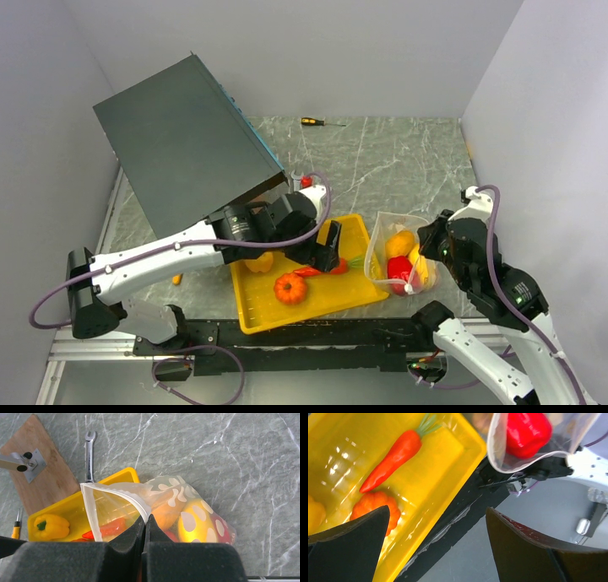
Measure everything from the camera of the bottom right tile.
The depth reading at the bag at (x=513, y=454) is 26.2 centimetres.
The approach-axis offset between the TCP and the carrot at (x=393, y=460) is 13.9 centimetres.
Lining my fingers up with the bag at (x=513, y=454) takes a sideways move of 11.4 centimetres to the right.
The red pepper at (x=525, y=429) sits 18.3 centimetres from the gripper's fingertips.
